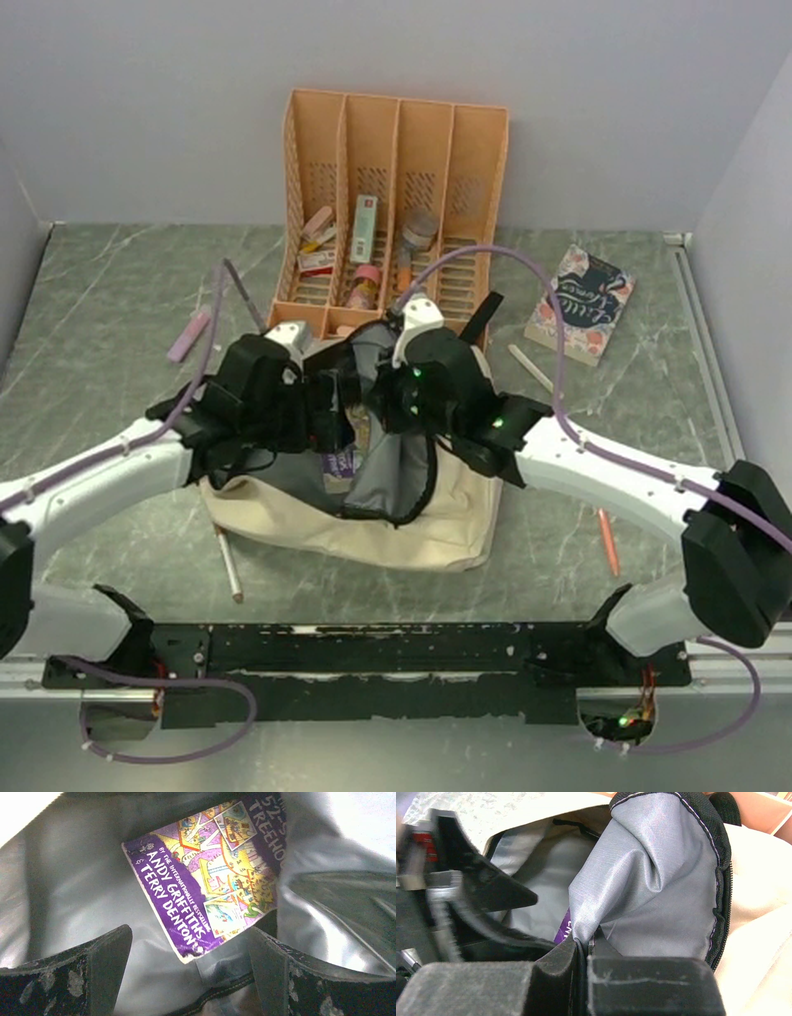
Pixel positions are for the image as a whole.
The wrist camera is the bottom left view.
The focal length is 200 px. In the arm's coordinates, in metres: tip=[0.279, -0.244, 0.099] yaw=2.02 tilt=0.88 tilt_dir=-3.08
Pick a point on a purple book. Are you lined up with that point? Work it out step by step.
Purple book: at (210, 880)
Where the gripper would land, going straight down: (170, 919)
Error right in the image ~ 0.039 m
Error up in the image ~ 0.037 m
Image right, in the arm's axes = (cos(yaw), sin(yaw)) = (cos(2.02), sin(2.02)) = (-0.434, 0.901)
Image up, in the arm's axes = (-sin(yaw), cos(yaw)) = (-0.901, -0.434)
Move = error right * image right + error up * image up = 0.039 * (-0.434, 0.901) + 0.037 * (-0.901, -0.434) = (-0.050, 0.019) m
New position = tip + move = (0.279, -0.244) + (-0.050, 0.019) = (0.229, -0.225) m
Distance to move = sqrt((-0.050)**2 + 0.019**2) = 0.053 m
Lined up (within 0.02 m)? 0.053 >= 0.02, so no
